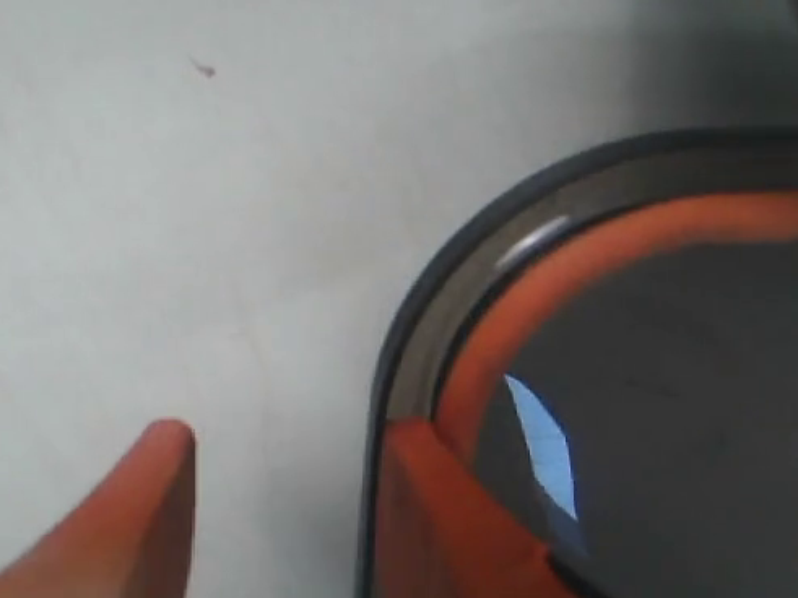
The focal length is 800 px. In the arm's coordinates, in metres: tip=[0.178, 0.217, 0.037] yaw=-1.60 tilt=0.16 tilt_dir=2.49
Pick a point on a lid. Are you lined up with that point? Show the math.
Lid: pixel (688, 398)
Spot straight below the gripper: (311, 315)
Error right in the image ≈ 0.072 m
Error up in the image ≈ -0.008 m
Image right, in the arm's axes = (cos(yaw), sin(yaw)) = (cos(-1.60), sin(-1.60)) = (-0.029, -1.000)
Image up, in the arm's axes = (-sin(yaw), cos(yaw)) = (1.000, -0.029)
Move = error right * image right + error up * image up = 0.072 * (-0.029, -1.000) + (-0.008) * (1.000, -0.029) = (-0.010, -0.072) m
Goal = tip + move = (0.178, 0.217) + (-0.010, -0.072) = (0.168, 0.145) m
Distance to move = sqrt((-0.010)^2 + (-0.072)^2) = 0.073 m
Lined up (within 0.02 m)? 0.073 >= 0.02, so no
